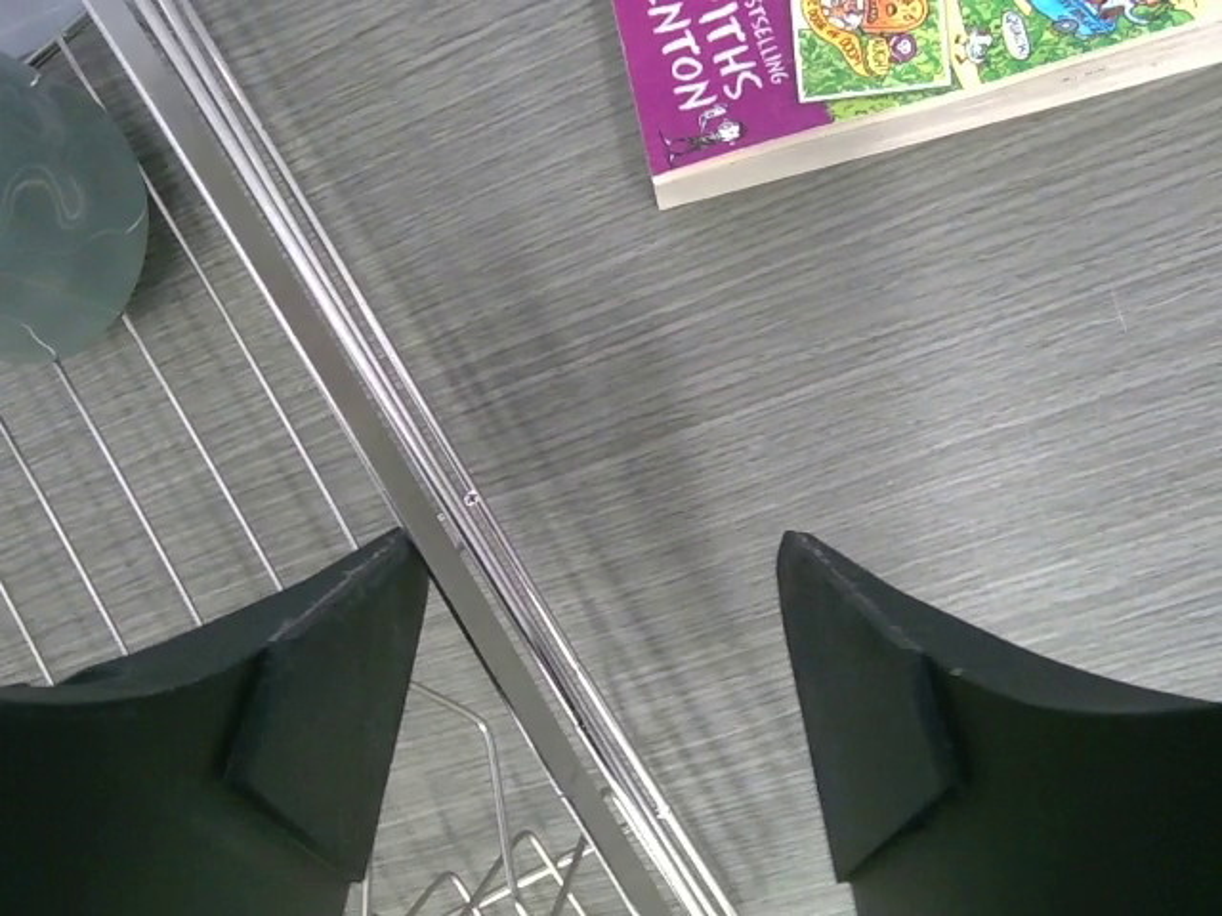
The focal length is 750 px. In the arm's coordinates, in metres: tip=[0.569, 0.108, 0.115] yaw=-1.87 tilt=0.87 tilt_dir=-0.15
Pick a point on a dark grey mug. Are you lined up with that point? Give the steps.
Dark grey mug: pixel (73, 201)
Going straight down, the gripper lands at: (654, 508)
Error right in the image ~ -0.158 m
Error up in the image ~ 0.089 m
Image right, in the arm's axes = (cos(yaw), sin(yaw)) = (cos(-1.87), sin(-1.87)) = (-0.295, -0.956)
Image up, in the arm's axes = (-sin(yaw), cos(yaw)) = (0.956, -0.295)
Move = error right * image right + error up * image up = -0.158 * (-0.295, -0.956) + 0.089 * (0.956, -0.295) = (0.132, 0.125) m
New position = tip + move = (0.569, 0.108) + (0.132, 0.125) = (0.701, 0.233) m
Distance to move = sqrt(0.132**2 + 0.125**2) = 0.182 m
Lined up (within 0.02 m)? 0.182 >= 0.02, so no
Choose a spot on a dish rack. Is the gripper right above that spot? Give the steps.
Dish rack: pixel (249, 405)
Going straight down, the gripper lands at: (654, 508)
Error right in the image ~ -0.140 m
Error up in the image ~ 0.033 m
Image right, in the arm's axes = (cos(yaw), sin(yaw)) = (cos(-1.87), sin(-1.87)) = (-0.295, -0.956)
Image up, in the arm's axes = (-sin(yaw), cos(yaw)) = (0.956, -0.295)
Move = error right * image right + error up * image up = -0.140 * (-0.295, -0.956) + 0.033 * (0.956, -0.295) = (0.073, 0.124) m
New position = tip + move = (0.569, 0.108) + (0.073, 0.124) = (0.642, 0.232) m
Distance to move = sqrt(0.073**2 + 0.124**2) = 0.144 m
Lined up (within 0.02 m)? 0.144 >= 0.02, so no
